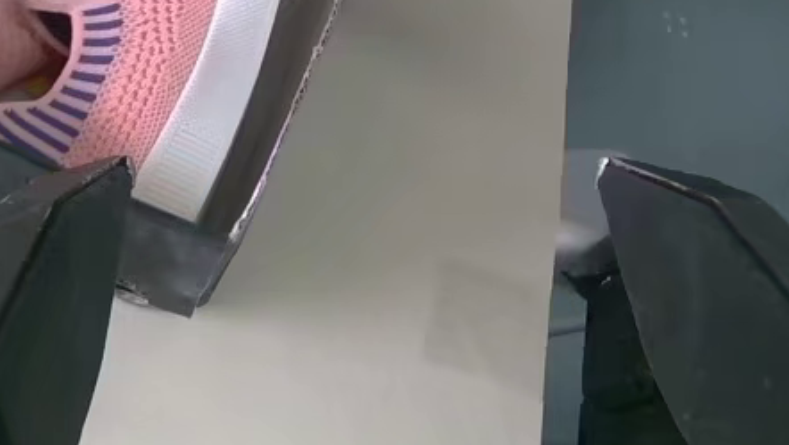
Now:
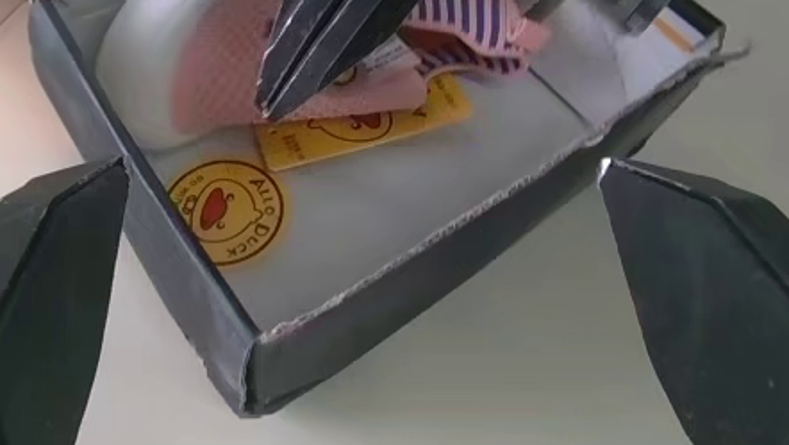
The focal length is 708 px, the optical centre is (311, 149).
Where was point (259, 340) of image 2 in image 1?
moved
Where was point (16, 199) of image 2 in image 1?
on the gripper
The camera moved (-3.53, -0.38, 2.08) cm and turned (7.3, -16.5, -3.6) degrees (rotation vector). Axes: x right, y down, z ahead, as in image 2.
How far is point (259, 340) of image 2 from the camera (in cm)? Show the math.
Match in image 1: it moved, so can't triangulate
Depth by eye ≈ 13.8 cm
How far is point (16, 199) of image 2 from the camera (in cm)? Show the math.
Match in image 1: it moves with the camera, so can't triangulate
Depth by eye ≈ 7.9 cm
